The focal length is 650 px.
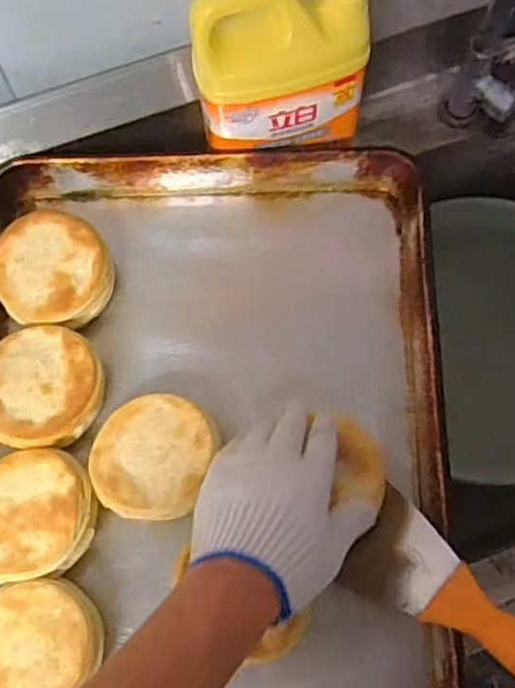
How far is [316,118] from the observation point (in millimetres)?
619

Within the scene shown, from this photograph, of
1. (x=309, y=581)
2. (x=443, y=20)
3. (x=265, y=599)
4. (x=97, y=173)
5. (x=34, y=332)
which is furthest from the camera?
(x=443, y=20)

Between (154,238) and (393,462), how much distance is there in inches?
12.24

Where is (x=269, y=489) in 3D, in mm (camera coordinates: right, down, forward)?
(8, 99, 432)

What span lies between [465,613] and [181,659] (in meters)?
0.223

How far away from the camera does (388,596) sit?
51.9 centimetres

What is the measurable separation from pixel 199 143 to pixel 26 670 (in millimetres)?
520

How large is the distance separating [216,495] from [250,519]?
3.9 cm

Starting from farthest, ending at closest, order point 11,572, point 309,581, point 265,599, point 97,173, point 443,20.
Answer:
1. point 443,20
2. point 97,173
3. point 11,572
4. point 309,581
5. point 265,599

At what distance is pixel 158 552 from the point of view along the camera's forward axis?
0.552 m

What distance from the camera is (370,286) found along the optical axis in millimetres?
614

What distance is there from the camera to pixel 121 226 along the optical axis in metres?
0.655

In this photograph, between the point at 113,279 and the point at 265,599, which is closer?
the point at 265,599

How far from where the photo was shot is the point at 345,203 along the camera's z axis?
646 mm

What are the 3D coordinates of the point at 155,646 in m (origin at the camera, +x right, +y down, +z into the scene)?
(-0.054, 0.162, 0.335)

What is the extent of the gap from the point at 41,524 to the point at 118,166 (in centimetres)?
34.1

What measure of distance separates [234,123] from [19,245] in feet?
0.731

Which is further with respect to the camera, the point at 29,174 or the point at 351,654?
the point at 29,174

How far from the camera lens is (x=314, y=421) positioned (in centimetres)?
52.5

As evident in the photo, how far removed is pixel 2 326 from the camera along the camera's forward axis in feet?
1.981

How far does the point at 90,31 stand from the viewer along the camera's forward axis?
2.135 ft

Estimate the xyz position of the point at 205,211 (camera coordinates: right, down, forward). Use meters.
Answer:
(-0.052, -0.130, 0.662)

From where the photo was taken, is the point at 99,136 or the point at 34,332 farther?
the point at 99,136
